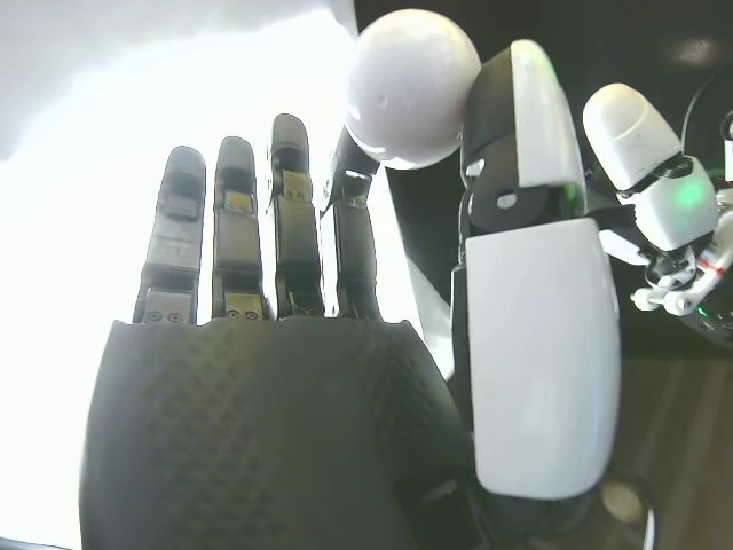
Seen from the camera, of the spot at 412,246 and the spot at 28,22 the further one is the spot at 412,246.
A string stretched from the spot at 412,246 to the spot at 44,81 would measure 50.8cm.
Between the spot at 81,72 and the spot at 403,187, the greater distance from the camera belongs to the spot at 403,187.
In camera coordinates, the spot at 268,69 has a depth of 37.0cm.
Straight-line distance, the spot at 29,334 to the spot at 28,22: 24.2cm.
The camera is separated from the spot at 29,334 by 29.5cm.
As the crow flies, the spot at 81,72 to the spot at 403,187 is 40.1cm.
